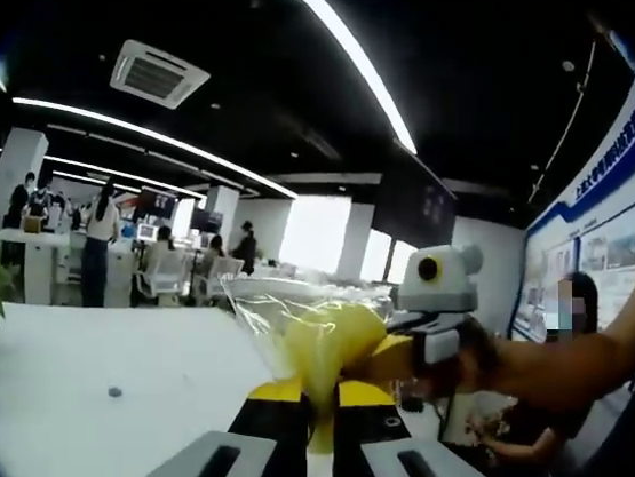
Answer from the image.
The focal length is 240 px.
### From this vantage point, how far off is the spot at (372, 108)? (in feet)
6.7 feet

### Can you tell how far the spot at (153, 310) is from the camera? (in feet)
2.4 feet

### Guess how far the spot at (318, 57) is from the lens. (in feet)
5.2 feet

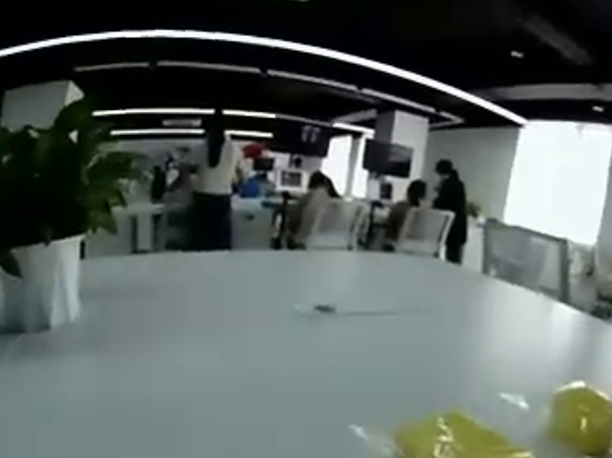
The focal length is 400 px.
### From this vantage point, how far off is the spot at (270, 346)? (in feet)
1.4 feet

### Can you tell how far the spot at (506, 210) is from the camera? (in feet)
12.8 feet

### Guess how far the spot at (446, 341) is from the lens. (in feet)
1.5 feet

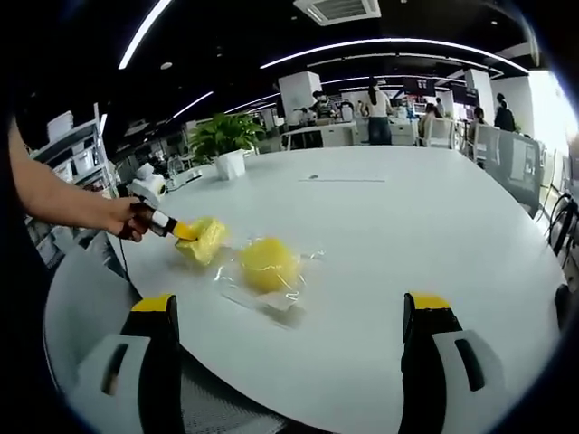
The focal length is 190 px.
### From this vantage point, how far off is the spot at (374, 249)? (in feet)
0.9 feet

### Can you tell how far the spot at (429, 280) is from the camera? (in feet)
0.6 feet

### Guess how far the spot at (433, 133) is from the lens. (in feet)
6.0 feet

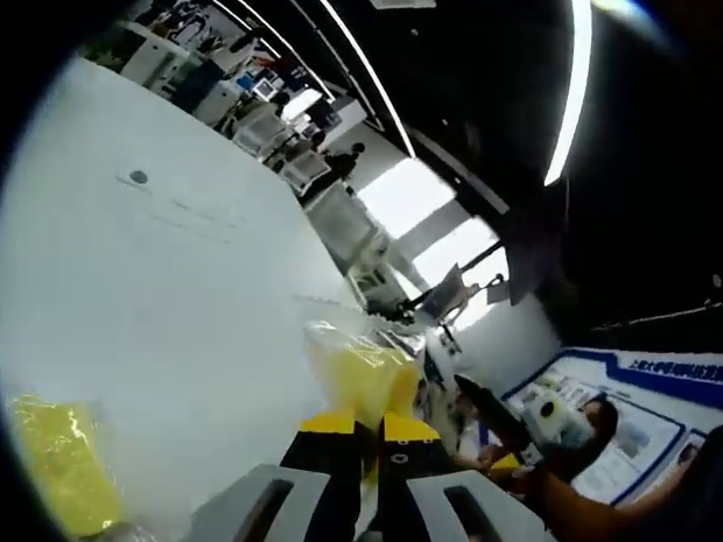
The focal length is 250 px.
### From this vantage point, how far off is the spot at (493, 419)? (in feet)
0.9 feet

### Can you tell how far the spot at (505, 336) is from the camera? (in feet)
8.2 feet

### Guess how far the spot at (379, 145) is from the lens. (in feet)
13.1 feet

